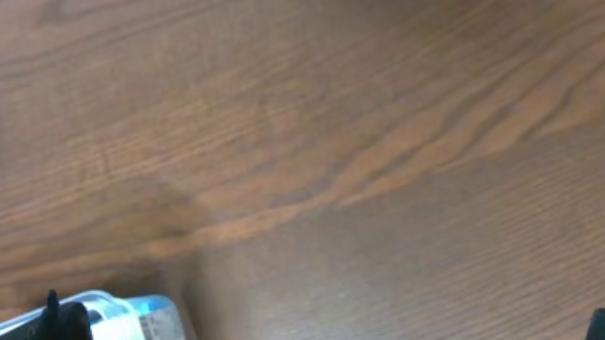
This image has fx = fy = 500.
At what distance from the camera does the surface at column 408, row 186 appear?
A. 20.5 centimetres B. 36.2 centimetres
B
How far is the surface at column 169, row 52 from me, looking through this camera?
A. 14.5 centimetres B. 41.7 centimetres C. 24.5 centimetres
B
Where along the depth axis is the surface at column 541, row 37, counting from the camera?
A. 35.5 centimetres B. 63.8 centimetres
A
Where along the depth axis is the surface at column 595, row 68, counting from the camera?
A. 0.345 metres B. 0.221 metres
A
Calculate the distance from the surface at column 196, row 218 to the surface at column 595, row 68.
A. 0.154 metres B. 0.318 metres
B
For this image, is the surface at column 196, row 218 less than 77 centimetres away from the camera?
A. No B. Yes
B
